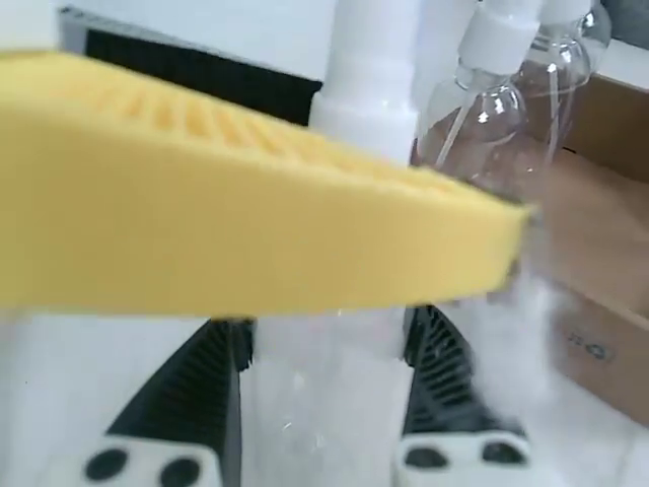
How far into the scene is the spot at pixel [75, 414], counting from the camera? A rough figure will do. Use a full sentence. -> In this image, the depth of the spot at pixel [75, 414] is roughly 8 inches.
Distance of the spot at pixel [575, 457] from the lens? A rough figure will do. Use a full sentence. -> Looking through the camera, the spot at pixel [575, 457] is about 7 inches away.
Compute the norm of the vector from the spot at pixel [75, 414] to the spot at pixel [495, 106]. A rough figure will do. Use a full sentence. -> Going straight from the spot at pixel [75, 414] to the spot at pixel [495, 106] covers 8 inches.
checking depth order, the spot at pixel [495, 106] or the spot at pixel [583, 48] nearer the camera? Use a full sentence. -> Comparing the spot at pixel [495, 106] with the spot at pixel [583, 48], the nearer to the camera is the spot at pixel [495, 106].
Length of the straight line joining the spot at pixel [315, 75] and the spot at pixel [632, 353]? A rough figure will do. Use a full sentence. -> From the spot at pixel [315, 75] to the spot at pixel [632, 353] it is 12 inches.
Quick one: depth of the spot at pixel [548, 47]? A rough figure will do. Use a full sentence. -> The estimated depth of the spot at pixel [548, 47] from the camera is 8 inches.
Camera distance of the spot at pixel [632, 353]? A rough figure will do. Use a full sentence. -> The depth of the spot at pixel [632, 353] is 7 inches.
